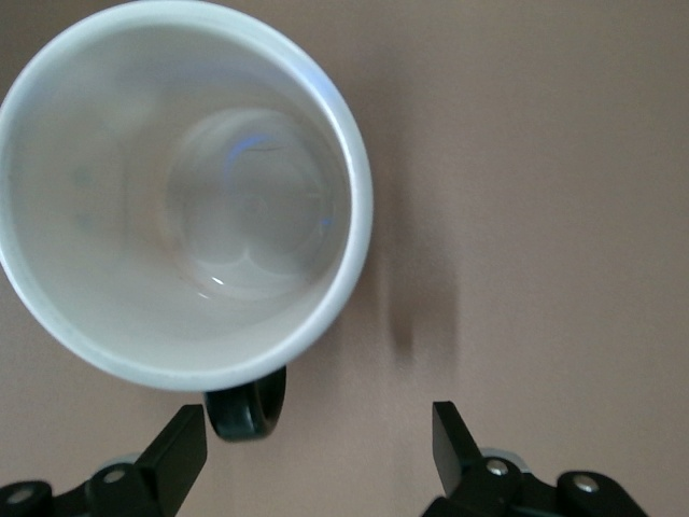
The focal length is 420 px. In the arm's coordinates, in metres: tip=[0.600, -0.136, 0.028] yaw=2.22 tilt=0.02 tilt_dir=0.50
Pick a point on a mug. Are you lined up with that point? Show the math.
Mug: at (187, 193)
Where the gripper would land: (323, 378)
Gap right in the image ≈ -0.060 m
Gap up in the image ≈ 0.087 m
Image right, in the arm's axes = (cos(yaw), sin(yaw)) = (cos(2.22), sin(2.22)) = (-0.605, 0.797)
Image up, in the arm's axes = (-sin(yaw), cos(yaw)) = (-0.797, -0.605)
Move = gap right * image right + gap up * image up = -0.060 * (-0.605, 0.797) + 0.087 * (-0.797, -0.605) = (-0.033, -0.100) m
New position = tip + move = (0.600, -0.136) + (-0.033, -0.100) = (0.567, -0.236) m
Distance to move = sqrt((-0.033)^2 + (-0.100)^2) = 0.105 m
Lined up (within 0.02 m)? 0.105 >= 0.02, so no
